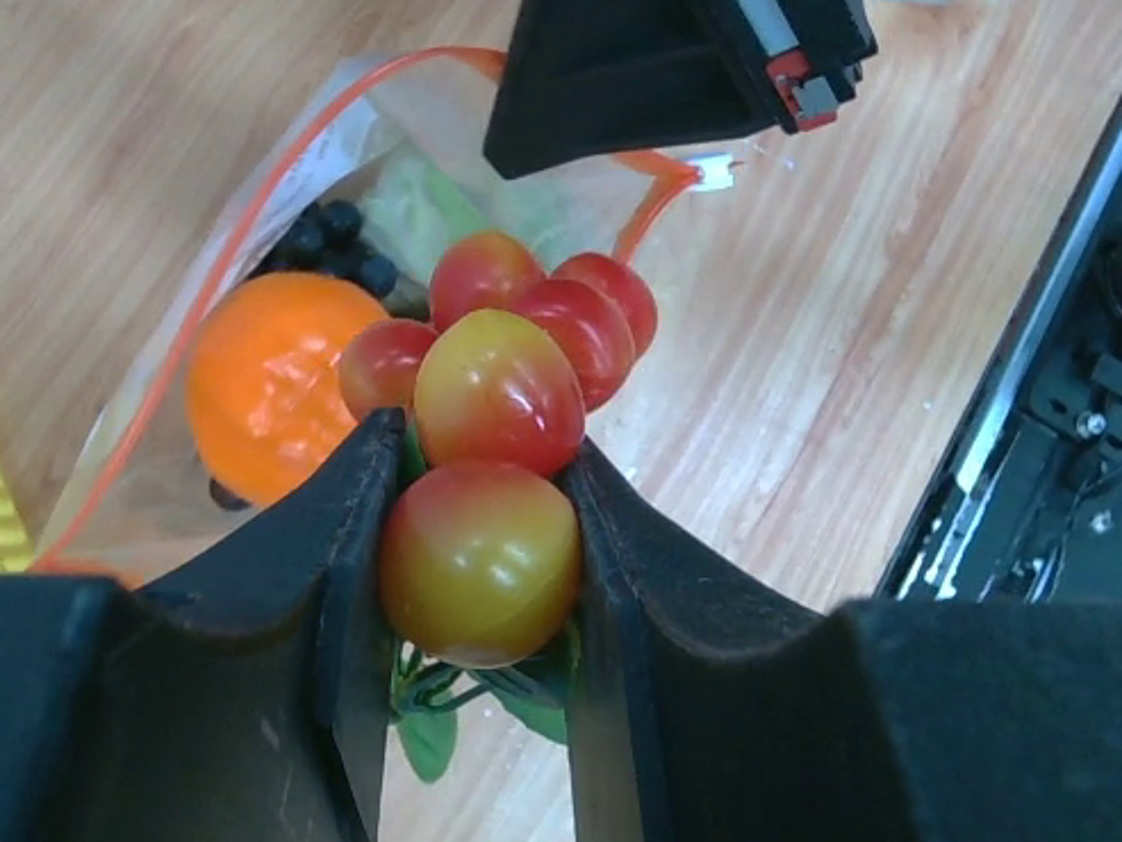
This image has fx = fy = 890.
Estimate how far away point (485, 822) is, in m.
0.409
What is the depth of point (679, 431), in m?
0.448
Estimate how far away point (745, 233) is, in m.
0.469
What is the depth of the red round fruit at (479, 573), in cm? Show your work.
Real size ≈ 2.4 cm
Endpoints: (479, 465), (479, 667)
Size in pixels = 667 - 465 = 202 px
Distance from the camera = focal length × real size / size in pixels = 890 × 2.4 / 202 = 10.6 cm
